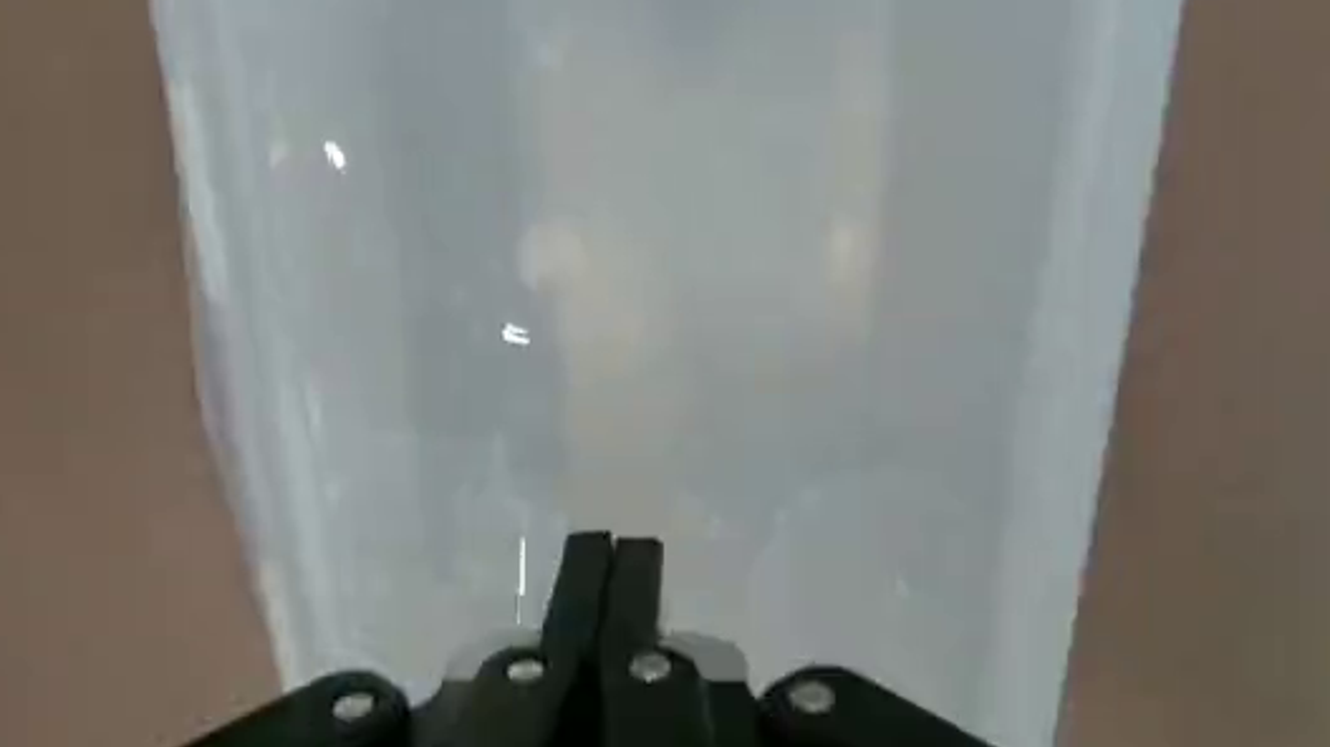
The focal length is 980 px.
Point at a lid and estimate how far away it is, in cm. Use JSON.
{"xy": [652, 235], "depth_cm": 25.8}
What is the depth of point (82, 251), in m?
0.279
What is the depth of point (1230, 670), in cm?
36.5
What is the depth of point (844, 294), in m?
0.267
